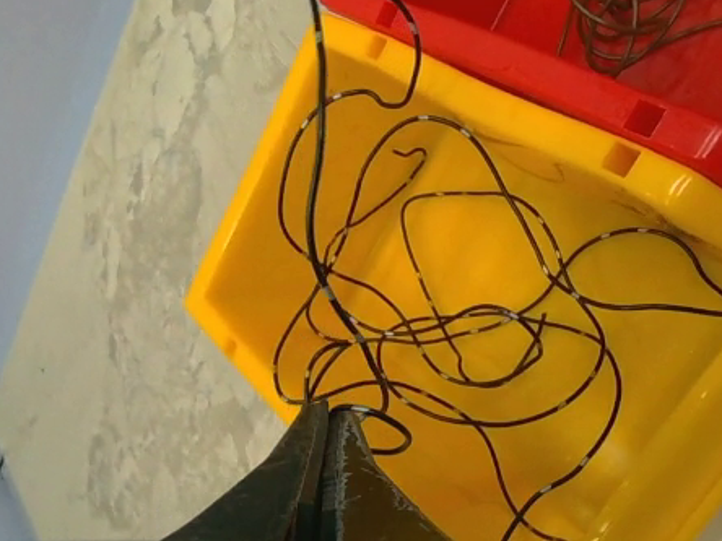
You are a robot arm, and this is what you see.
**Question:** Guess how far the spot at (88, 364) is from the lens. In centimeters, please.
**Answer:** 44.4 centimeters

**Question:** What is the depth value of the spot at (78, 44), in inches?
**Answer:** 19.4 inches

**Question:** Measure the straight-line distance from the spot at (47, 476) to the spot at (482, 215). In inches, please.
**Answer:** 15.6 inches

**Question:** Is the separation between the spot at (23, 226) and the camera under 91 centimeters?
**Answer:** yes

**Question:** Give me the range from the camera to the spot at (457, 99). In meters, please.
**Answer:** 0.177 meters

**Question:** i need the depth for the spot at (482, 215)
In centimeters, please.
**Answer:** 25.2 centimeters

